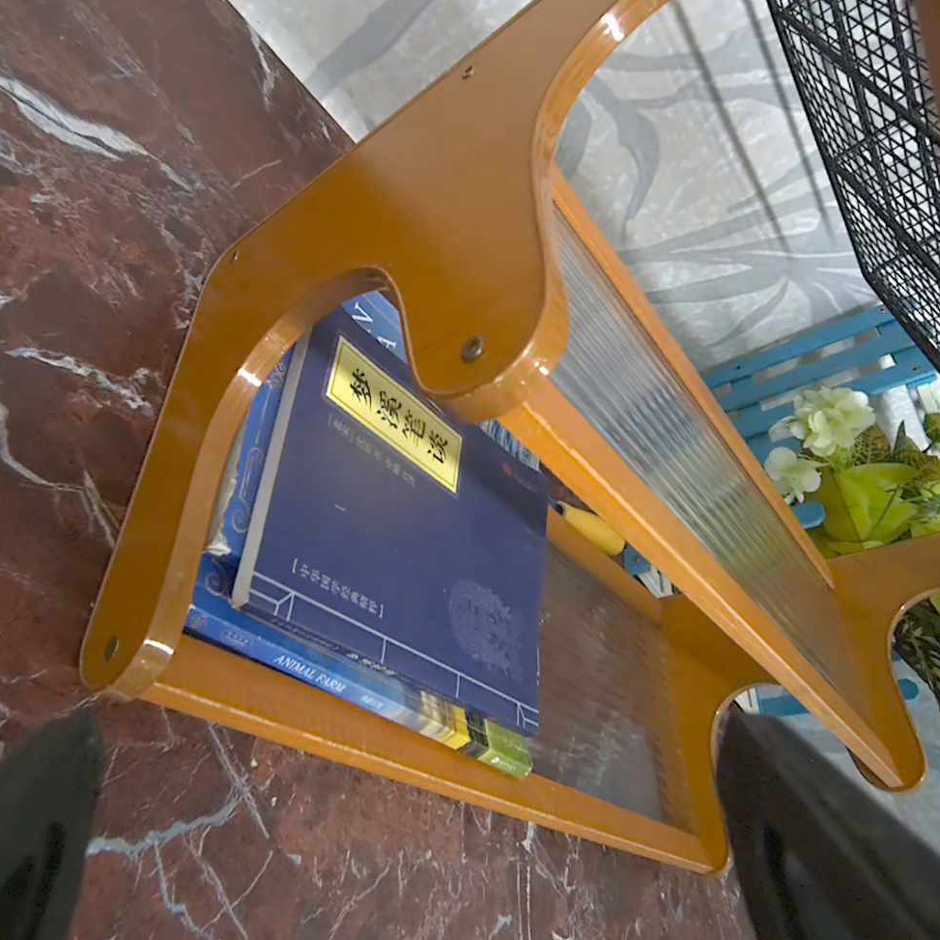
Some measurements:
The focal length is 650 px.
How far apart sideways are the gripper tips and the yellow label located at x=364, y=390, and in what direction, in cm?
2.0 cm left, roughly.
How far apart sideways are the gripper tips and the dark blue book located at x=396, y=543, and in what direction, in cm?
0.5 cm left, roughly.
Along the approach axis, how far is the dark blue book located at x=396, y=543 ahead of the jaws, in cm?
Close to 15.6 cm.
Tell me how far into the scene the yellow label located at x=364, y=390 sits, measured from the camera. (Unit: cm)
The yellow label located at x=364, y=390 sits about 29.1 cm away.
